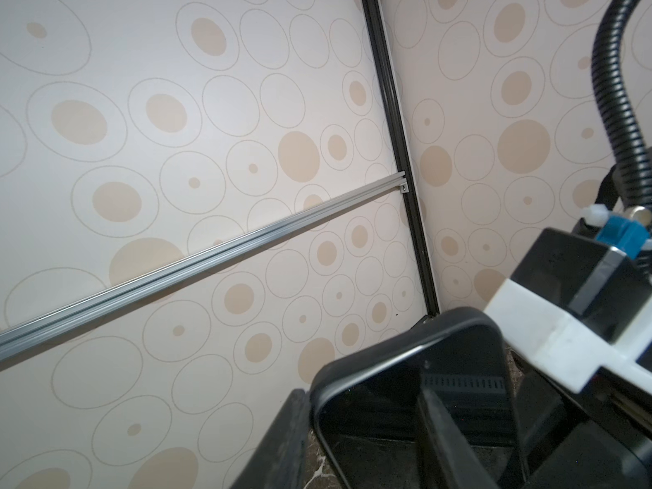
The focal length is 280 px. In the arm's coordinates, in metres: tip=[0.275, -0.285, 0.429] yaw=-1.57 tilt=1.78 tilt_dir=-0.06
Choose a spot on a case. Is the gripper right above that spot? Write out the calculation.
Case: pixel (407, 337)
Where the gripper would land: (359, 405)
Gap right in the picture ≈ 0.022 m
Gap up in the picture ≈ 0.011 m
Picture right, in the arm's axes = (cos(yaw), sin(yaw)) = (cos(-1.57), sin(-1.57)) = (0.001, -1.000)
Picture up, in the arm's axes = (-sin(yaw), cos(yaw)) = (1.000, 0.001)
Move = gap right * picture right + gap up * picture up = 0.022 * (0.001, -1.000) + 0.011 * (1.000, 0.001) = (0.011, -0.022) m
Target = tip + move = (0.275, -0.285) + (0.011, -0.022) = (0.286, -0.307) m
Length of the move = sqrt(0.011^2 + (-0.022)^2) = 0.025 m
Lined up (within 0.02 m)? 0.025 >= 0.02, so no
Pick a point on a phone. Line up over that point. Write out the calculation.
Phone: pixel (372, 405)
Where the gripper would land: (359, 405)
Gap right in the picture ≈ 0.004 m
Gap up in the picture ≈ 0.000 m
Picture right, in the arm's axes = (cos(yaw), sin(yaw)) = (cos(-1.57), sin(-1.57)) = (0.001, -1.000)
Picture up, in the arm's axes = (-sin(yaw), cos(yaw)) = (1.000, 0.001)
Move = gap right * picture right + gap up * picture up = 0.004 * (0.001, -1.000) + 0.000 * (1.000, 0.001) = (0.000, -0.004) m
Target = tip + move = (0.275, -0.285) + (0.000, -0.004) = (0.275, -0.289) m
Length of the move = sqrt(0.000^2 + (-0.004)^2) = 0.004 m
Already lined up (within 0.02 m)? 0.004 < 0.02, so yes
